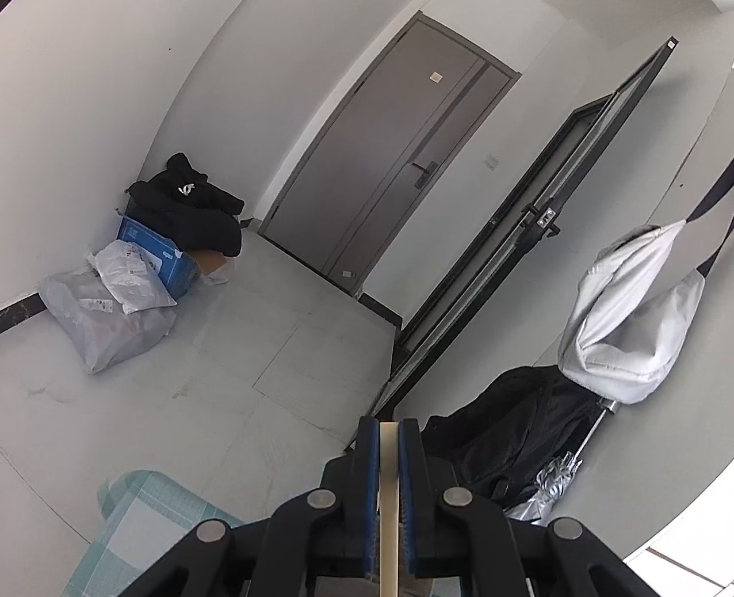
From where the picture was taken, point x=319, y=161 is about 2.30 metres away.
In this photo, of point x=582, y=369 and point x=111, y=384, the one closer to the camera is point x=582, y=369.
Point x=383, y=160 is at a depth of 2.25 metres.
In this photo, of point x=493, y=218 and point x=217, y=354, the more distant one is point x=493, y=218.
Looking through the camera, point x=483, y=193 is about 2.21 metres away.
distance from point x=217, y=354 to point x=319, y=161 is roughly 1.61 metres
